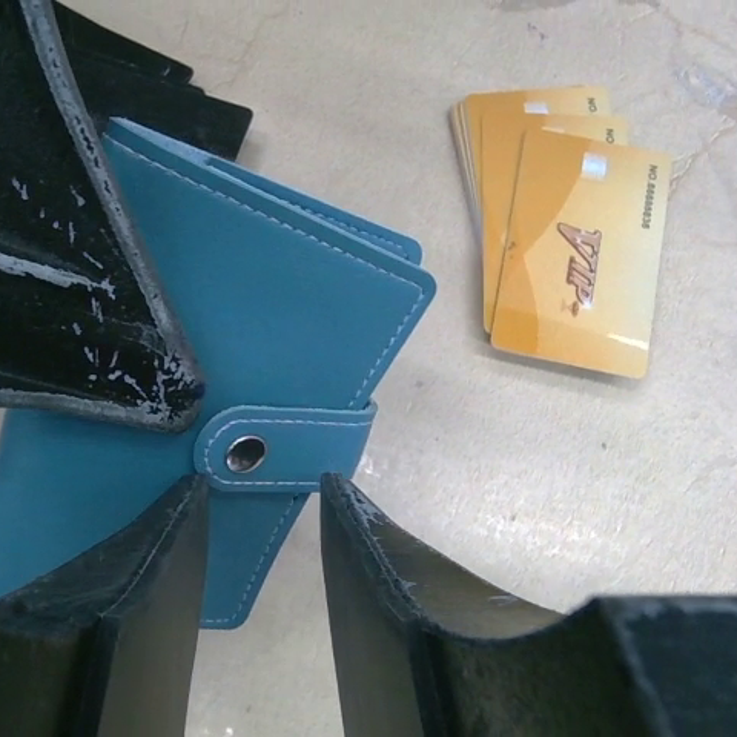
Q: The thin credit card at (x=507, y=126) should sit in the middle of the final image. Trimming is not allowed, only adding canvas: which side, right or left?
A: right
Q: Which way should the gripper drift, right or left, to steer clear of the thin credit card at (x=507, y=126)?
A: left
